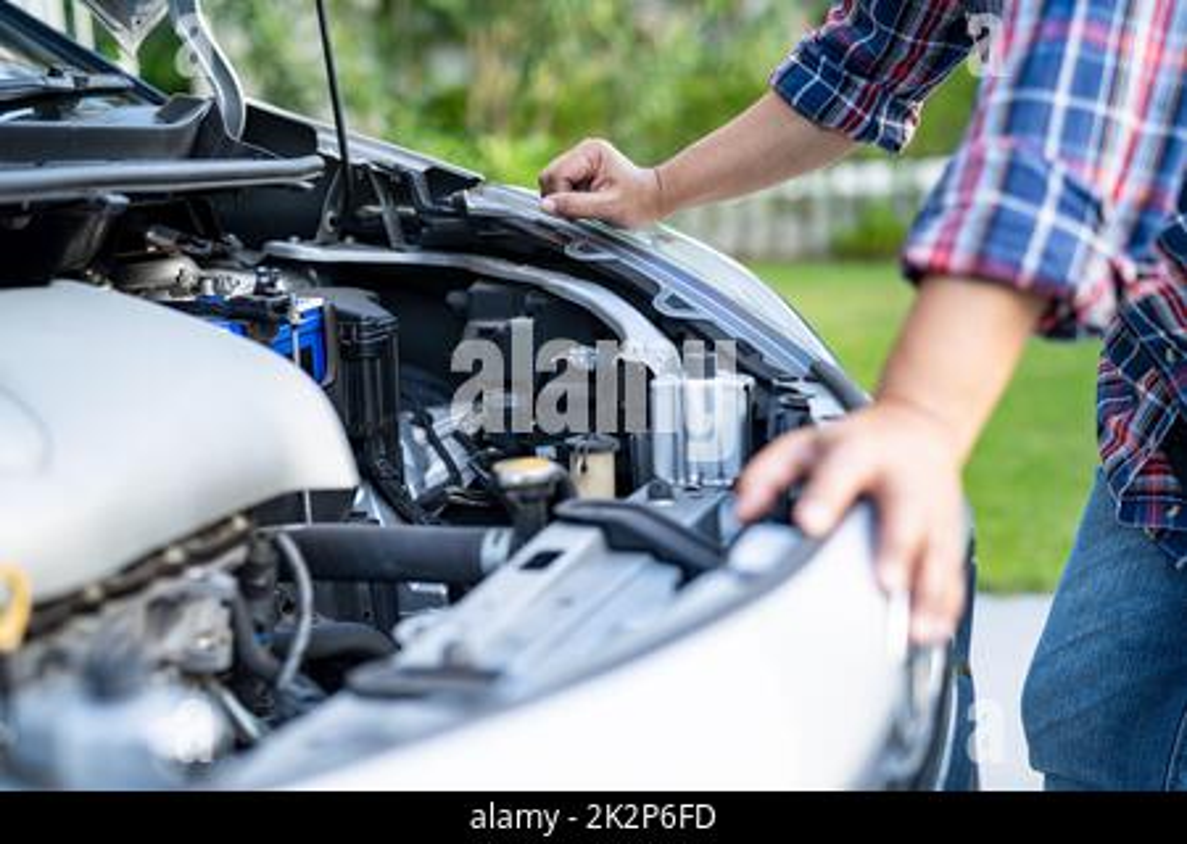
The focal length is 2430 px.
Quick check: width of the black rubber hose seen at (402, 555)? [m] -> 0.05
